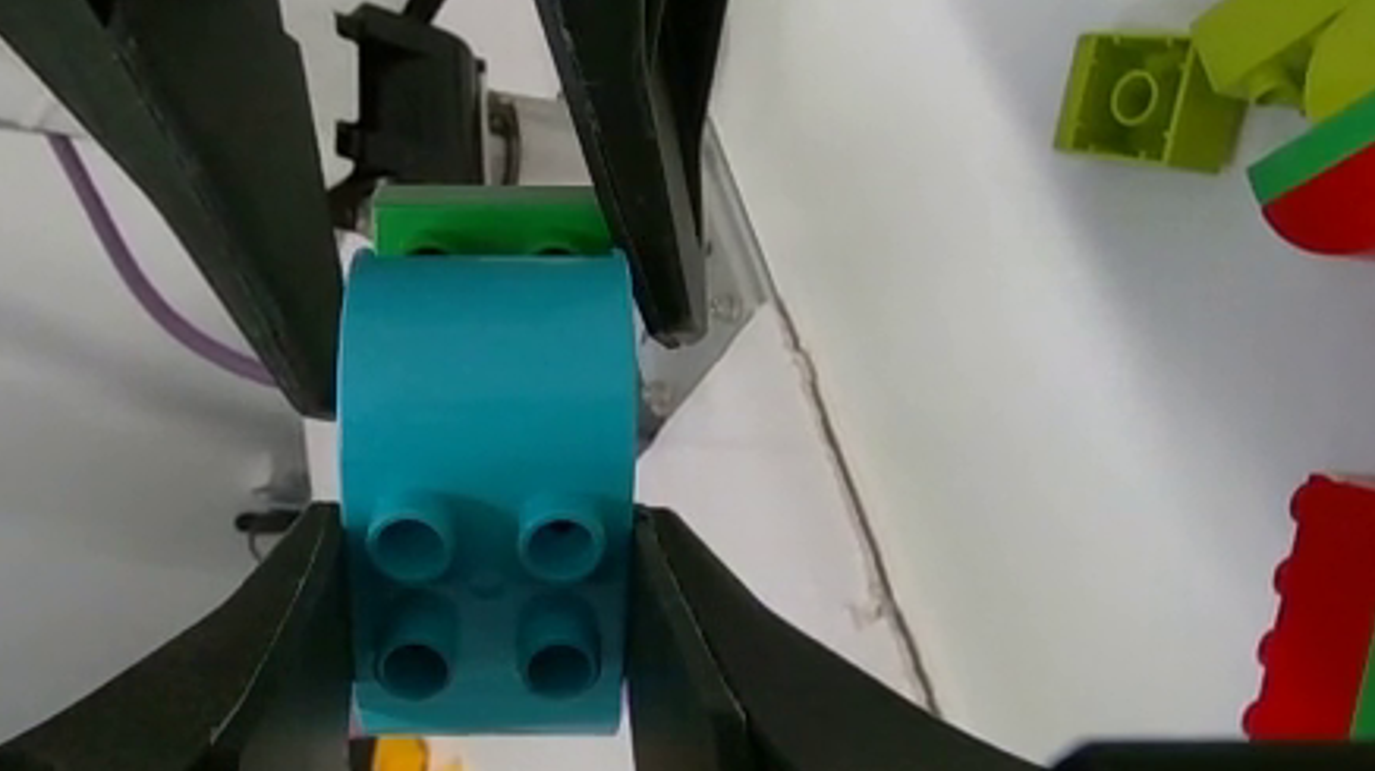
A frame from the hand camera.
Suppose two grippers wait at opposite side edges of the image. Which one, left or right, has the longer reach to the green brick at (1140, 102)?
left
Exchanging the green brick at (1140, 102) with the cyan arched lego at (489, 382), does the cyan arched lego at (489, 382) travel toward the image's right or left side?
right
